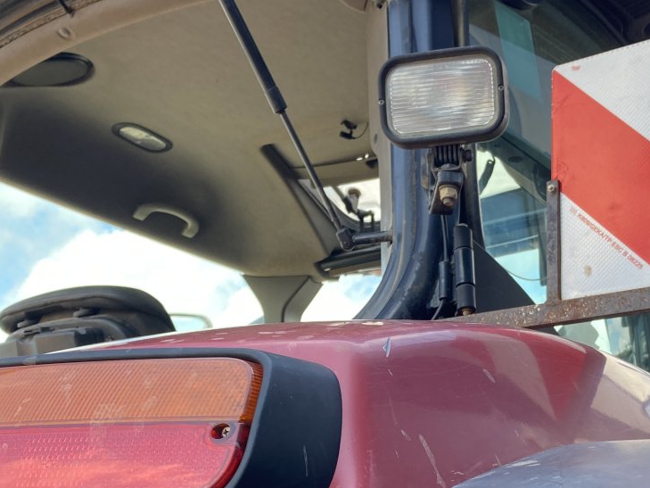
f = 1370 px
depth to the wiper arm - 6 feet
